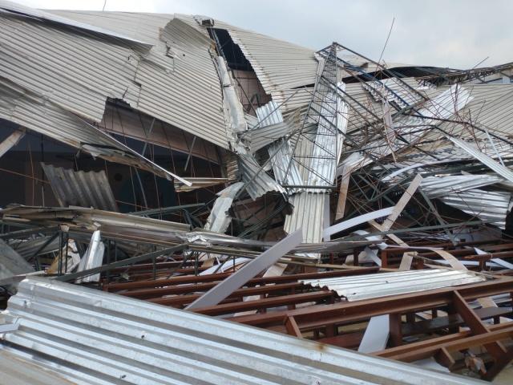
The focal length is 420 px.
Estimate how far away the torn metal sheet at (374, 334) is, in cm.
368.8
